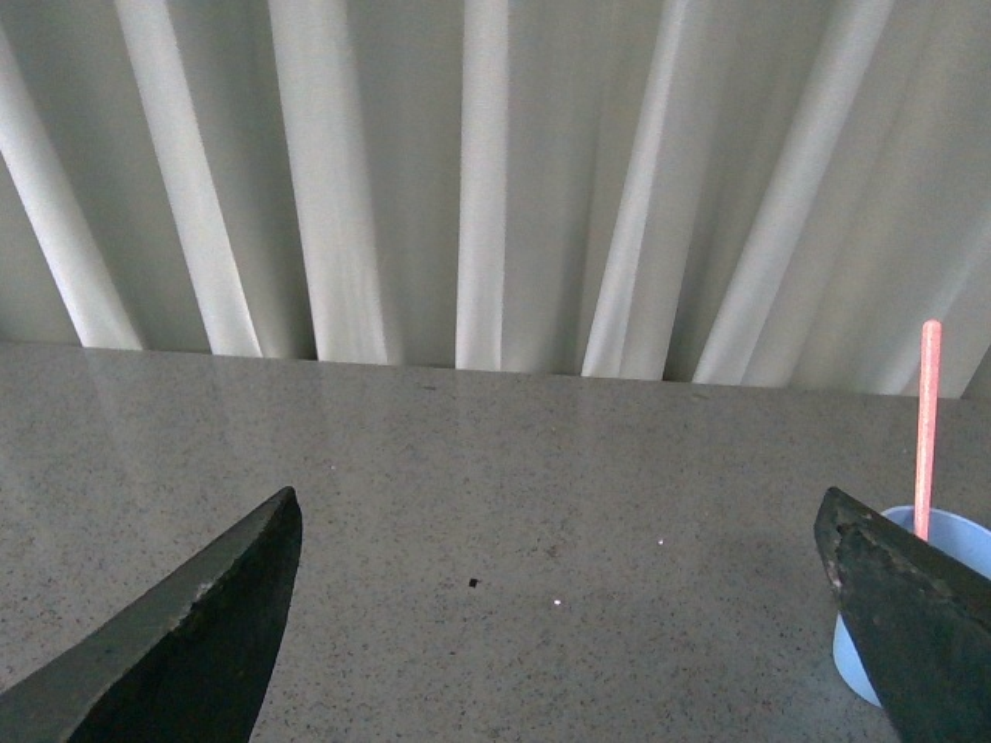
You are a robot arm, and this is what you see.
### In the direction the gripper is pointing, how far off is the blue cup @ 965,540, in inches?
About 6.8 in

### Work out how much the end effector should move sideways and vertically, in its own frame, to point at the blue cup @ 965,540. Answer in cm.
25.2 cm to the right / 17.7 cm down

